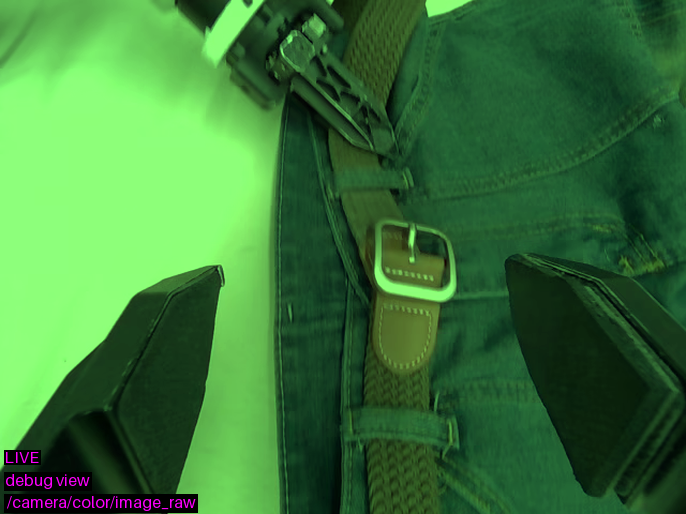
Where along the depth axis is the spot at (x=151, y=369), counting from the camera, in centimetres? 6.5
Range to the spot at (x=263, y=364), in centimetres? 17.4
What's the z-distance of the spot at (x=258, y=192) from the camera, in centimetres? 20.7
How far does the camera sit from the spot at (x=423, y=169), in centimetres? 21.3
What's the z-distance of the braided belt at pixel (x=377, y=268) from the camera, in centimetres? 16.6
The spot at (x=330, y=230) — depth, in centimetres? 19.6
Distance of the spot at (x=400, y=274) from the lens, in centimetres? 16.8
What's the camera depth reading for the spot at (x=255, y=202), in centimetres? 20.4
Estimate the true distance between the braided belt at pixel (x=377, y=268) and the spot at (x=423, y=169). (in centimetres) 7.3
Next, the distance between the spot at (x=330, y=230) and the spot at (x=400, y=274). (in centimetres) 4.4
